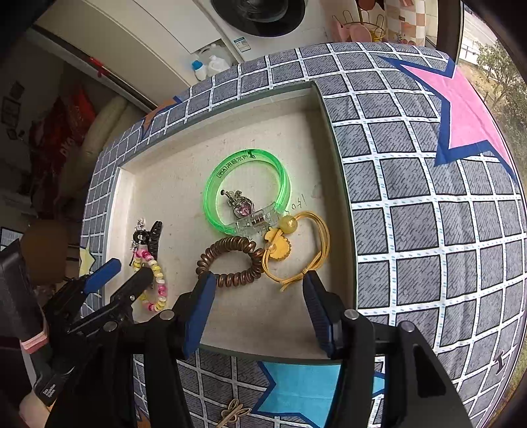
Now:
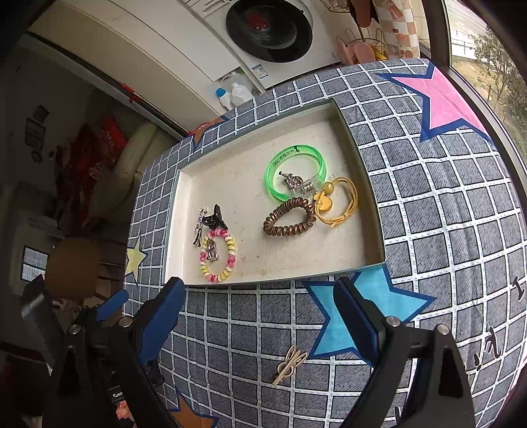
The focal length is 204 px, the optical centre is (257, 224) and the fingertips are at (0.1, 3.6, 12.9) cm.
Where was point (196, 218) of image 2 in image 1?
[133, 231]
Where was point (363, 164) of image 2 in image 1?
[345, 189]
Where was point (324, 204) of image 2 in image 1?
[278, 249]
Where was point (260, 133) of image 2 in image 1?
[211, 124]
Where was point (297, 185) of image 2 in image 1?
[245, 211]
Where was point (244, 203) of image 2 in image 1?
[181, 223]
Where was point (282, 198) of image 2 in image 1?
[222, 230]
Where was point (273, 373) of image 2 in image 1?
[217, 415]
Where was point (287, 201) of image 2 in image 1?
[227, 238]
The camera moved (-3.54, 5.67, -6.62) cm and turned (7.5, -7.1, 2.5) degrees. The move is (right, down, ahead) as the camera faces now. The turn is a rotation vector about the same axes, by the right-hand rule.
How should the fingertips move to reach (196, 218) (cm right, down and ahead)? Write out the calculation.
Match in image 1: (133, 231)
Lens distortion: large, but it mostly cancels out here
Corrected for the turn = (133, 231) rotated by (-7.5, 7.1, -2.5) degrees = (165, 261)
Parallax in y = 261 - 218 = 43 px
Pixels from centre = 261 - 224 = 37 px
Depth = (focal length × move down - pixels from centre × move ahead) / parallax = (204 × 5.67 - 37 × (-6.62)) / 43 = (1156.68 - (-244.94)) / 43 = 1401.62 / 43 = 32.6 cm
Right of the camera ≈ -10.0 cm
Down from the camera ≈ -1.0 cm
From the fingertips = (right, down, depth) - fingertips = (-10.0, -1.0, 32.6) - (0.1, 3.6, 12.9) = (-10.1, -4.6, 19.7) cm
Is that point where the fingertips would close? no
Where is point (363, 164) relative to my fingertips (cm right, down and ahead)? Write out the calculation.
Match in image 1: (345, 189)
Lens distortion: too large to triangulate
Depth by eye ≈ 17.1 cm
Right of the camera ≈ 10.2 cm
Down from the camera ≈ -5.9 cm
From the fingertips = (right, down, depth) - fingertips = (10.2, -5.9, 17.1) - (0.1, 3.6, 12.9) = (10.1, -9.5, 4.2) cm
Is that point where the fingertips would close? no
